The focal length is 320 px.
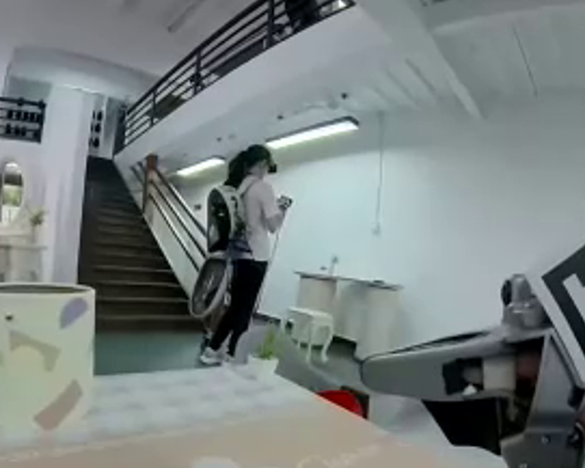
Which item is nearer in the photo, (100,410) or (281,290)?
(100,410)

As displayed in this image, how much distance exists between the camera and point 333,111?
3.964 meters

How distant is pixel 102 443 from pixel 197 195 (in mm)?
5308

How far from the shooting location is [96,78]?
5.336 metres

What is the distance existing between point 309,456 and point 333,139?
4.109m

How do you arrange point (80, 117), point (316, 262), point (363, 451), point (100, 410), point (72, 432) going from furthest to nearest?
point (316, 262), point (80, 117), point (363, 451), point (100, 410), point (72, 432)

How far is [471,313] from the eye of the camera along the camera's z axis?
288.5 cm

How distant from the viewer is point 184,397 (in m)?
0.490

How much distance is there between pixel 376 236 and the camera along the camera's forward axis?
3.639 meters

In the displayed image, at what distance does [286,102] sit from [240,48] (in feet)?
3.293

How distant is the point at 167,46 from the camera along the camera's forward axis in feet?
16.687

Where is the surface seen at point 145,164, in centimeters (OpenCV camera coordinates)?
(-228.4, -122.3, 507.7)

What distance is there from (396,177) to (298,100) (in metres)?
1.270

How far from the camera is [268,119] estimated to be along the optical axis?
4124 mm

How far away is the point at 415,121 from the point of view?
11.890 ft

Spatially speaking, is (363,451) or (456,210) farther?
(456,210)

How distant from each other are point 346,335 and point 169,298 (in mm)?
1987

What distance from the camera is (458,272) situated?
10.009 ft

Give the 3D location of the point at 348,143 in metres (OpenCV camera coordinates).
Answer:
(0.664, -1.062, 4.079)

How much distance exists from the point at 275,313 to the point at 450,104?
302.6cm

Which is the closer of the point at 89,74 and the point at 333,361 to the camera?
the point at 333,361

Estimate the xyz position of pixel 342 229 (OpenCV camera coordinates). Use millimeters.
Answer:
(560, -55, 3897)

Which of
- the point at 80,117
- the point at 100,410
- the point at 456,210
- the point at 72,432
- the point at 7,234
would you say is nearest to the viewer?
the point at 72,432
